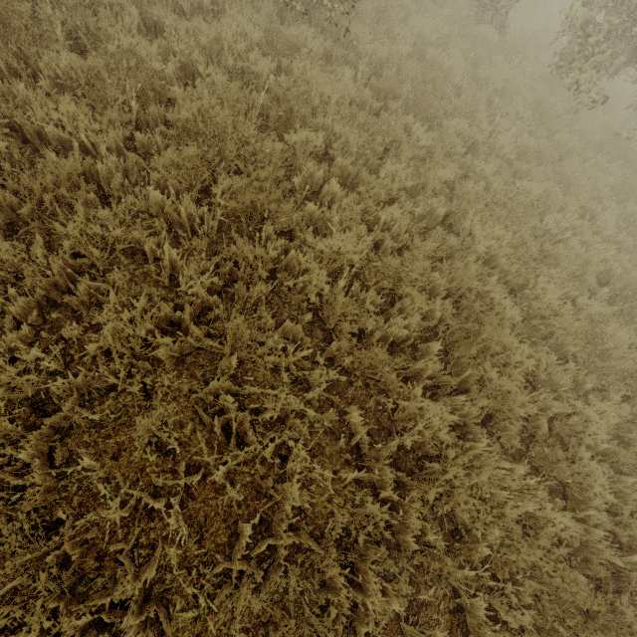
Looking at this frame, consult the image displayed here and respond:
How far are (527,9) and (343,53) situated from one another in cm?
924

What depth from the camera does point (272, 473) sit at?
272 centimetres

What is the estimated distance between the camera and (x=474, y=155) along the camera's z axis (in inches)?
238

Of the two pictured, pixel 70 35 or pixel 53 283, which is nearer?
pixel 53 283

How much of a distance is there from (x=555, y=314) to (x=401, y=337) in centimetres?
275

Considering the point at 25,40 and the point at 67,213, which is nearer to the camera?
the point at 67,213

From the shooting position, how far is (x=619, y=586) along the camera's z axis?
3123mm

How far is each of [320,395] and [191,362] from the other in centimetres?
123

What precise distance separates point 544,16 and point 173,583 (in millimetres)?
18210

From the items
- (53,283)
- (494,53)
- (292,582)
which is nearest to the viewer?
(292,582)

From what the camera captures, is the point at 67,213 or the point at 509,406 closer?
the point at 67,213

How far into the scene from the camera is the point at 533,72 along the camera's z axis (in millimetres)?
7973

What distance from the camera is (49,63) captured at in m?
3.42

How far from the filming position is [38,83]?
3574 mm

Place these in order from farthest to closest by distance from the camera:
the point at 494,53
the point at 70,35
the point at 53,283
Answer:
the point at 494,53 → the point at 70,35 → the point at 53,283

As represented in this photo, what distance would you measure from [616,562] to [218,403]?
408 centimetres

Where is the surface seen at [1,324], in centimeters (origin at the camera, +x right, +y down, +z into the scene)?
(-254, 5, 255)

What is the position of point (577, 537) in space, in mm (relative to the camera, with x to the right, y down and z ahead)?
(2542, 2152, 3123)

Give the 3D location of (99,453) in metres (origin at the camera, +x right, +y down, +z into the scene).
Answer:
(-1.66, 1.02, 2.41)

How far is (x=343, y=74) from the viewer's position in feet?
17.3

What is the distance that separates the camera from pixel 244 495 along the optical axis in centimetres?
259

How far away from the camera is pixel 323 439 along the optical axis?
9.78 feet

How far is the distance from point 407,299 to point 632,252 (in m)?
5.92
